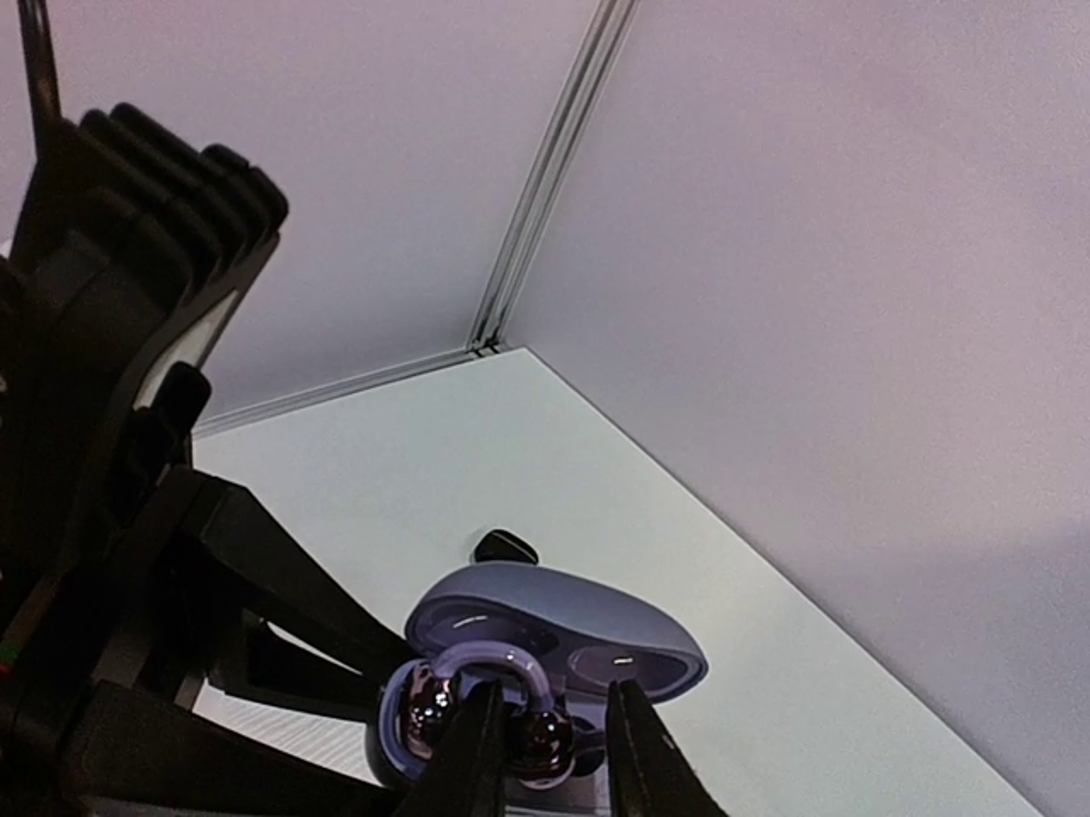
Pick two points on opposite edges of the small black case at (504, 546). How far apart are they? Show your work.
Real size: about 5.0 cm
Edges: (476, 545), (532, 547)
Size in pixels = sqrt((532 - 476)^2 + (547 - 545)^2) = 56 px
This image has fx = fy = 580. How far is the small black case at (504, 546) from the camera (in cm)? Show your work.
Distance = focal length * real size / size in pixels = 580 * 5.0 / 56 = 51.8 cm
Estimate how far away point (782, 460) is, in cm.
59.5
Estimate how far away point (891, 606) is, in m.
0.54
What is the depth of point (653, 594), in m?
0.53
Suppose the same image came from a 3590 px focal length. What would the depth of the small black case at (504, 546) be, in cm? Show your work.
Distance = focal length * real size / size in pixels = 3590 * 5.0 / 56 = 320.5 cm
